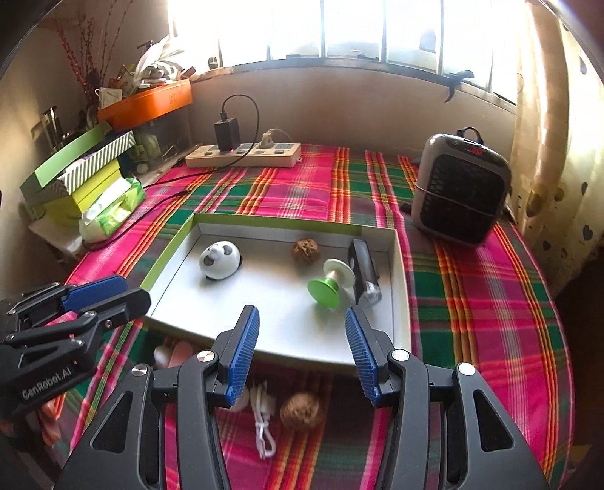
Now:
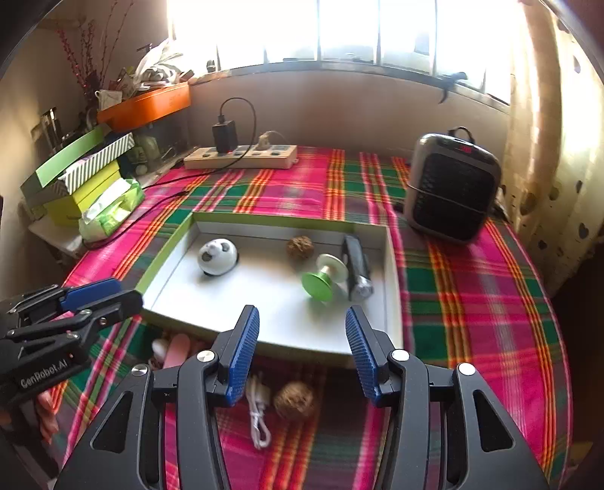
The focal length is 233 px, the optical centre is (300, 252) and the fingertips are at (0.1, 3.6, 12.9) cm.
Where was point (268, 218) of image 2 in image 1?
[272, 219]
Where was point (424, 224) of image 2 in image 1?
[432, 227]
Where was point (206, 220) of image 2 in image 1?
[208, 222]
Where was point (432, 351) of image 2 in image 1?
[439, 358]
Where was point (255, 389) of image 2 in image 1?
[260, 399]
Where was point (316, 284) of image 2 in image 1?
[322, 290]
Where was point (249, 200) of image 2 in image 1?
[253, 200]
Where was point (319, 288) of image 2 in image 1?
[326, 294]
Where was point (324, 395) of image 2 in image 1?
[330, 404]
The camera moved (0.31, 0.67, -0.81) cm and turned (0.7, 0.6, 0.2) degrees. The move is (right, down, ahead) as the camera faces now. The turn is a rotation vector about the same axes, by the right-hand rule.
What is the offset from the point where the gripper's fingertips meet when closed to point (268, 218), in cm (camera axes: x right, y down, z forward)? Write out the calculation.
Match in image 1: (272, 219)
Lens distortion: small
Without the rotation = (272, 219) rotated by (-0.7, -0.6, -0.2) degrees = (269, 222)
Disparity in y = 222 − 218 = 4 px, too small to triangulate
Estimated depth ≈ 26.0 cm
Right of the camera = (x − centre x) × depth ÷ focal length = (268 − 300) × 26.0 ÷ 233 = -3.6 cm
Down from the camera = (y − centre y) × depth ÷ focal length = (218 − 252) × 26.0 ÷ 233 = -3.8 cm
From the fingertips = (right, down, depth) − fingertips = (-3.6, -3.8, 26.0) − (0.1, 3.6, 12.9) = (-3.7, -7.4, 13.1) cm
Is that point where the fingertips would close? no
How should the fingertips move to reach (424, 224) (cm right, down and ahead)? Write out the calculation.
Match in image 1: (432, 227)
Lens distortion: too large to triangulate
Estimated depth ≈ 26.7 cm
Right of the camera ≈ 16.0 cm
Down from the camera ≈ -3.6 cm
From the fingertips = (right, down, depth) − fingertips = (16.0, -3.6, 26.7) − (0.1, 3.6, 12.9) = (15.9, -7.2, 13.8) cm
Is that point where the fingertips would close? no
